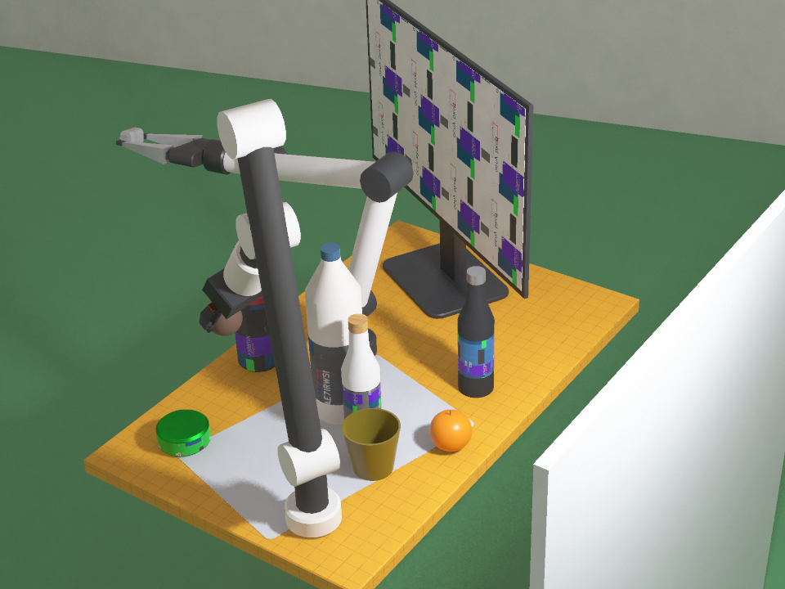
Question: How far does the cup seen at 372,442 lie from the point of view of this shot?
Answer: ~2.22 m

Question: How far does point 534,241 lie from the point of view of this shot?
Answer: ~3.95 m

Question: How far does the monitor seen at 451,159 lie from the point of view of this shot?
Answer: ~2.46 m

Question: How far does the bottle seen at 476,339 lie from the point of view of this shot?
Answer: ~2.28 m

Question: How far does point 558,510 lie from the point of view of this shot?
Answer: ~1.69 m

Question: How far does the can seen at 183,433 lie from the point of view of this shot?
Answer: ~2.24 m

